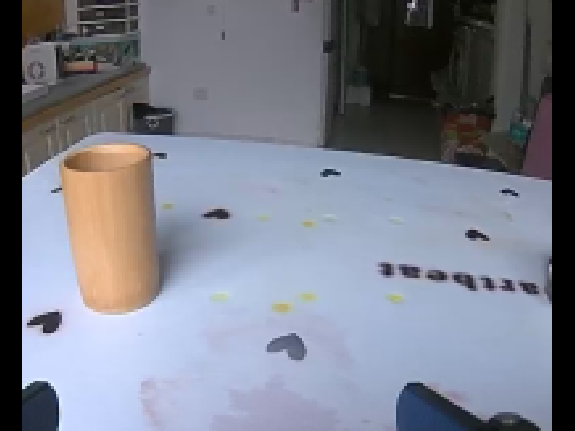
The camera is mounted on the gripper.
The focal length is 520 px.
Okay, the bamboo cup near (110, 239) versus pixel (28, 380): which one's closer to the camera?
pixel (28, 380)
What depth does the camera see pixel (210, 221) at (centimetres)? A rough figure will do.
53 cm
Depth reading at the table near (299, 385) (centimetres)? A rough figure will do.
32 cm
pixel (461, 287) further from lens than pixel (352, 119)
no
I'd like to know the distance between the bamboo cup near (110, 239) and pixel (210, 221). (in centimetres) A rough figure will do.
18 cm
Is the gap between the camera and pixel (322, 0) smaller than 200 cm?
no
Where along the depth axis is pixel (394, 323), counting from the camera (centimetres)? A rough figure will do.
39 cm
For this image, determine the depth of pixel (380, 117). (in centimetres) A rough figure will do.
396 cm
